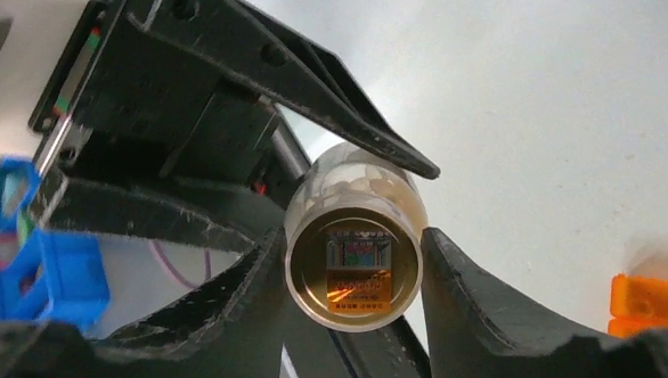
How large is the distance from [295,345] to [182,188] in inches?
13.23

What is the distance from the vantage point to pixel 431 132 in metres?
0.438

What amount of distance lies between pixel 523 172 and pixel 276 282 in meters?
0.325

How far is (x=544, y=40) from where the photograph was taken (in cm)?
38.4

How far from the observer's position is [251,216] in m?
0.203

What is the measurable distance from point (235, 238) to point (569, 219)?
26.7 centimetres

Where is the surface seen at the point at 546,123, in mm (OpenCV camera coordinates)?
(166, -51, 374)

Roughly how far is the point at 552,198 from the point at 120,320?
60.1cm

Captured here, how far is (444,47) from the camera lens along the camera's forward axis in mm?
443

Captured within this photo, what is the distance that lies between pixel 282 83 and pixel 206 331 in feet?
0.369

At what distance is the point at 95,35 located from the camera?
15.6 centimetres

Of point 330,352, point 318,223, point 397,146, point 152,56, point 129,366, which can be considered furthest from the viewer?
point 330,352

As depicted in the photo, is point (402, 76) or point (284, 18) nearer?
point (402, 76)

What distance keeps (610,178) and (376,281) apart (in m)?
0.274

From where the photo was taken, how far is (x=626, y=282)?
0.307 meters

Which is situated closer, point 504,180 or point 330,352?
point 504,180

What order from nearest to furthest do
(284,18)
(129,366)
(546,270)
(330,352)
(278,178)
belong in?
(129,366), (546,270), (330,352), (278,178), (284,18)

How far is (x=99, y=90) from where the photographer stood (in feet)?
0.520

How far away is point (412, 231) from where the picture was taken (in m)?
0.139

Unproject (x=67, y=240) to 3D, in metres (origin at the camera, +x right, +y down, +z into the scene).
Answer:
(-0.389, 0.076, 0.734)

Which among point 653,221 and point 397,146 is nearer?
point 397,146

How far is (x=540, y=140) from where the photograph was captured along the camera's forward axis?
0.375 metres

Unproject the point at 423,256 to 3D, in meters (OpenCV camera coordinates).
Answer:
(0.023, 0.018, 0.127)
